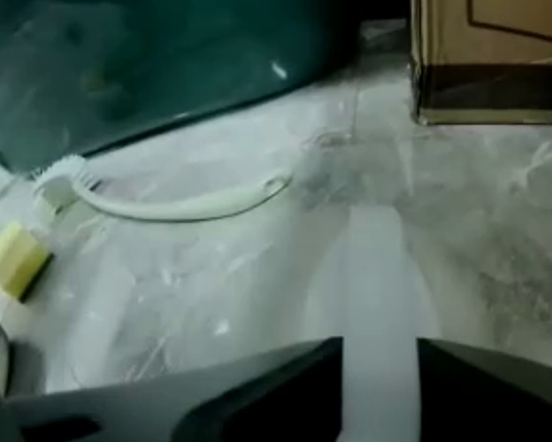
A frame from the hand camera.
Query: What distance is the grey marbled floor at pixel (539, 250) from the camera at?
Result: The camera depth at the grey marbled floor at pixel (539, 250) is 13.3 centimetres.
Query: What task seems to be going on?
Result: The gripper is over an empty patch of the surface and holds nothing visible, so the exact task isn't clear.
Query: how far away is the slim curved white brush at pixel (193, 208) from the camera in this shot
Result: Looking through the camera, the slim curved white brush at pixel (193, 208) is about 26.6 centimetres away.
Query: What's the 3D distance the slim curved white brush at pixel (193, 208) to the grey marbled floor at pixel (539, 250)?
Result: The straight-line distance between the slim curved white brush at pixel (193, 208) and the grey marbled floor at pixel (539, 250) is 27.1 centimetres.
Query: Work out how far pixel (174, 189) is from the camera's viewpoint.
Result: From the lens, pixel (174, 189) is about 31.1 centimetres away.
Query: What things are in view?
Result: A white brush, a yellow sponge with a dark side, a brown cardboard box, a glossy dark green object and part of the gripper are on or above a grey marbled surface.
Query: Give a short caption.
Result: Gripper above a cluttered marbled surface
